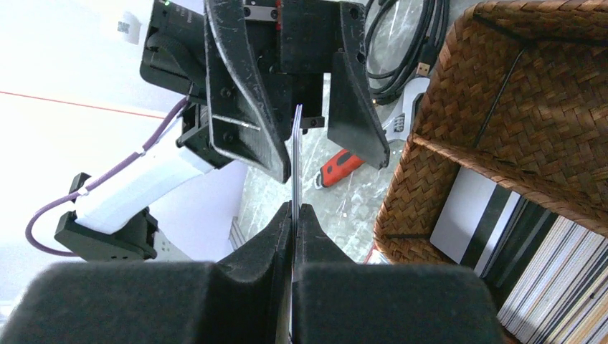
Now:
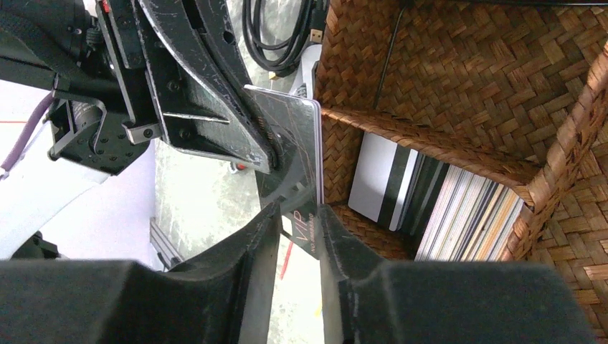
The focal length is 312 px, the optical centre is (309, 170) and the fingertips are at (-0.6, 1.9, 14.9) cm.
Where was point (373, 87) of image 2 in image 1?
[477, 125]
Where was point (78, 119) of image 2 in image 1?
[203, 118]
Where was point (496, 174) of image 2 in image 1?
out of view
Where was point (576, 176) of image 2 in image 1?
out of view
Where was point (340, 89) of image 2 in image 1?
[442, 123]
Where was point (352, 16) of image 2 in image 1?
[466, 53]
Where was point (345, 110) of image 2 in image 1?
[444, 144]
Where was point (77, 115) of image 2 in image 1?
[202, 115]
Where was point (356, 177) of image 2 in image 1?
[444, 213]
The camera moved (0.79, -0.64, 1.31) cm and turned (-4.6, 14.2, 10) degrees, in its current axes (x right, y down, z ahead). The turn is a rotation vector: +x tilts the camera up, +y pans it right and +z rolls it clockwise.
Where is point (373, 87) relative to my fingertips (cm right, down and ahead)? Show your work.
Match in image 1: (477, 125)
Lens distortion: small
With the camera's turn undone = (477, 125) rotated by (4.6, -14.2, -10) degrees = (378, 84)
Parallax in x = 378 - 373 = 5 px, too small to triangulate
Estimated depth ~ 27.4 cm
Right of the camera = (x - centre x) * depth / focal length = (373 - 309) * 27.4 / 312 = 5.6 cm
Down from the camera = (y - centre y) * depth / focal length = (87 - 170) * 27.4 / 312 = -7.3 cm
From the fingertips = (right, down, depth) - fingertips = (5.6, -7.3, 27.4) - (-0.6, 1.9, 14.9) = (6.2, -9.2, 12.5) cm
Between the fingers? no
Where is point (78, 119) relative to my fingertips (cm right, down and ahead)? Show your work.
Match in image 1: (203, 118)
Lens distortion: small, but there's too little parallax to triangulate reliably
Estimated depth ~ 26.3 cm
Right of the camera ~ -19.8 cm
Down from the camera ~ -4.4 cm
From the fingertips = (right, down, depth) - fingertips = (-19.8, -4.4, 26.3) - (-0.6, 1.9, 14.9) = (-19.2, -6.3, 11.4) cm
Between the fingers? no
